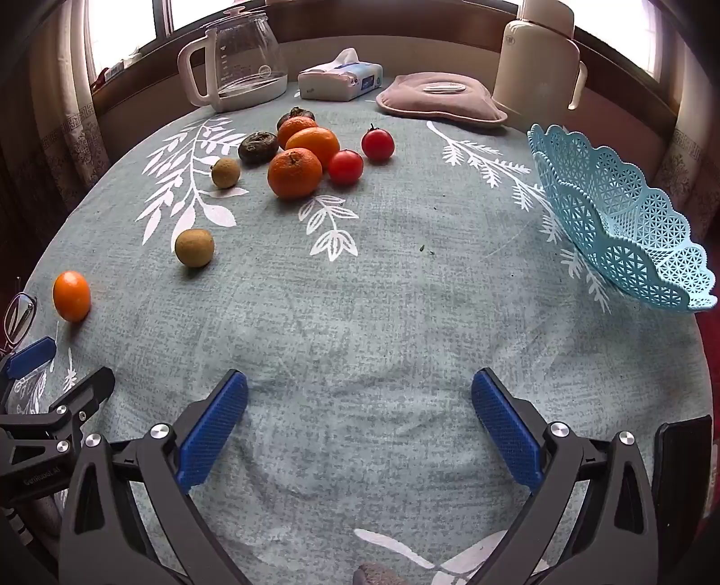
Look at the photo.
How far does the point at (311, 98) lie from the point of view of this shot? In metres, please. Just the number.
0.354
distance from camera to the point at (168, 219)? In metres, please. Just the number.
0.188
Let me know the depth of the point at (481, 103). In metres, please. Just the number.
0.257
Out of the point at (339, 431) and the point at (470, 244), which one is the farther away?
point at (470, 244)
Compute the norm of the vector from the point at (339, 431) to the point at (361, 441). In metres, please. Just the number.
0.009
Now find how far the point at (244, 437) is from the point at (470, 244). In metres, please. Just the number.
0.160
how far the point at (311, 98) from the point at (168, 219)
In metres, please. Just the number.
0.312
